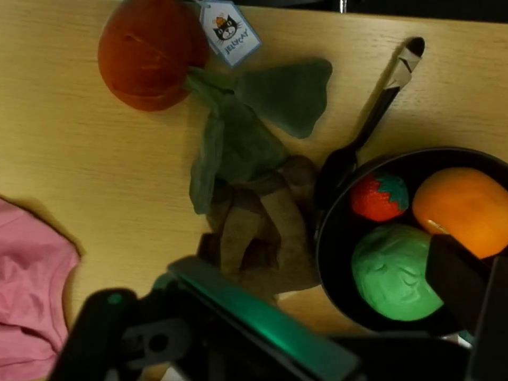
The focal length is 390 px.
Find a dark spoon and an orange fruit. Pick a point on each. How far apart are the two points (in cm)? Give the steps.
Dark spoon: pixel (338, 167), depth ~ 33.8 cm
Orange fruit: pixel (463, 207), depth ~ 27.8 cm
Difference across the image ~ 8.2 cm
Depth difference = 33.8 - 27.8 = 6.0 cm
Distance = sqrt(difference across the image**2 + depth difference**2) = sqrt(8.2**2 + 6.0**2) = 10.2 cm
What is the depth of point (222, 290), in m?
0.101
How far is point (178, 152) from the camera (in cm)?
35.7
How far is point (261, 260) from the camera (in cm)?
35.4
